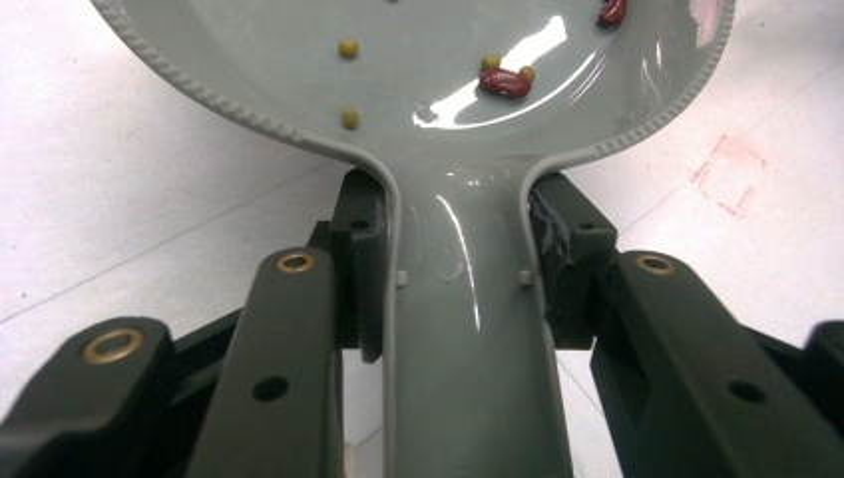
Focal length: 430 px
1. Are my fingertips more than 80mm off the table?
no
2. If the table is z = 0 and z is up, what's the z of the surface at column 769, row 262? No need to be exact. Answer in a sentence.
Its height is 0mm.
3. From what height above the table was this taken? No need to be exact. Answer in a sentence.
The camera is at 146mm.
